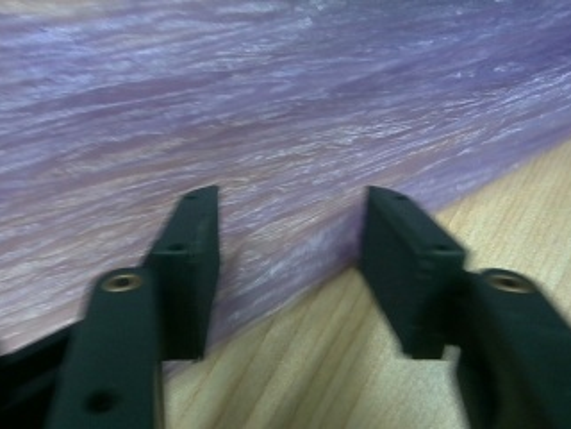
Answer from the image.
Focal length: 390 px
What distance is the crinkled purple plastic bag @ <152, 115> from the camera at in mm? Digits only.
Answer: 120
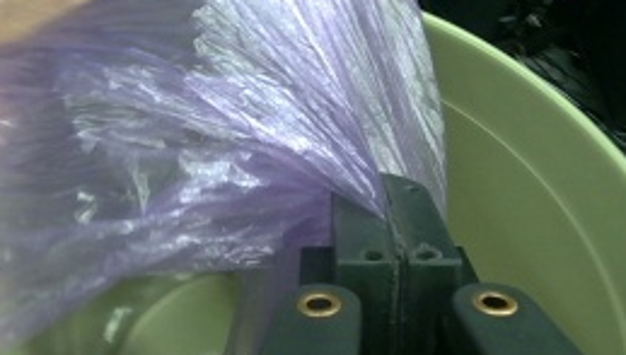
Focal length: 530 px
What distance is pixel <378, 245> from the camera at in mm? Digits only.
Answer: 82
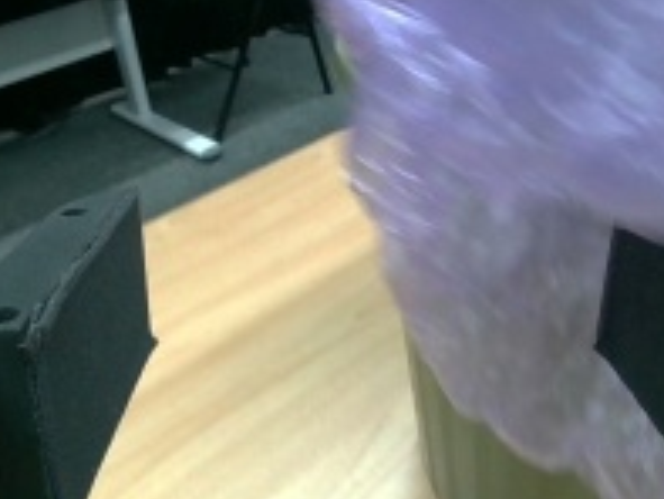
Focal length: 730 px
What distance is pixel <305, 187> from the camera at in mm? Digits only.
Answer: 547
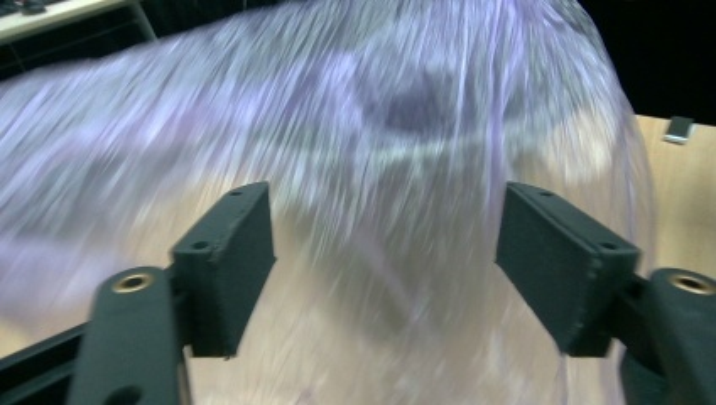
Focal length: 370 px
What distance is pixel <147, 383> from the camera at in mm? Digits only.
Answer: 47
